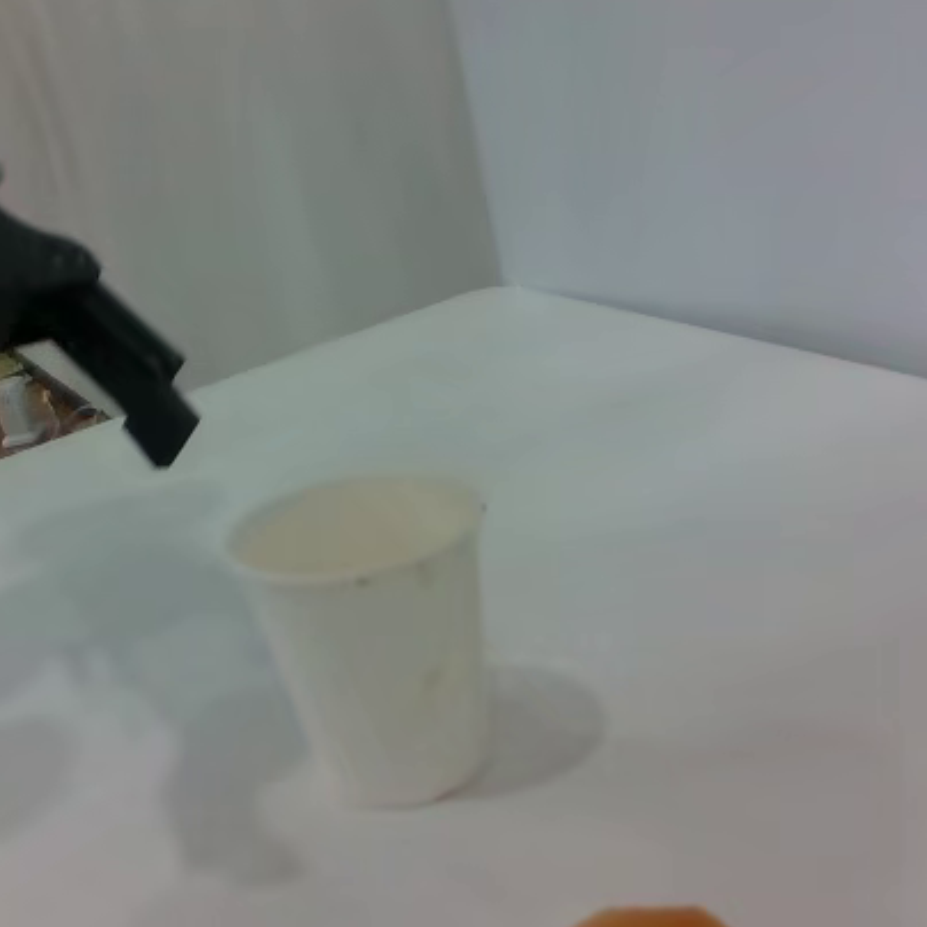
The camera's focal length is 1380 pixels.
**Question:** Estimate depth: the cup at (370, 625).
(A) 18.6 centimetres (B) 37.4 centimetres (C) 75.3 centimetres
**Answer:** B

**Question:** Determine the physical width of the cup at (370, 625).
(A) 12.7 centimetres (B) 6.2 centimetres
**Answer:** B

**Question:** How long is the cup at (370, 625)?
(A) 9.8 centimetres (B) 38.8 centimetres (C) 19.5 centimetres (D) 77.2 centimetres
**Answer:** A

